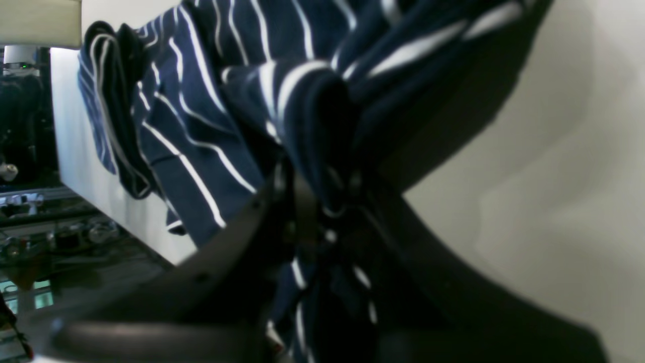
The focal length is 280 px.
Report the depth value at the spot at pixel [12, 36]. About 53.2 cm from the camera.
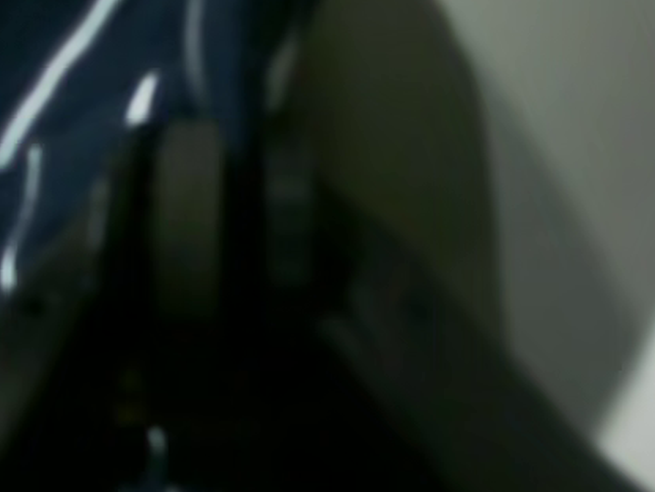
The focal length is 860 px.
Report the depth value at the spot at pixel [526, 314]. About 13.5 cm from the camera.
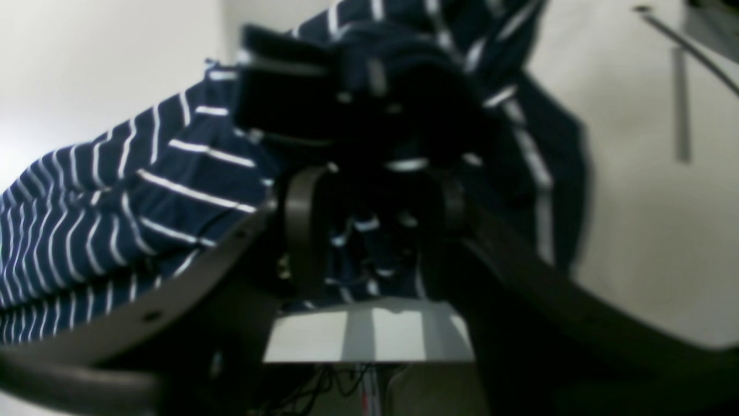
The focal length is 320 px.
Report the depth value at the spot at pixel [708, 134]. About 14.2 cm from the camera.
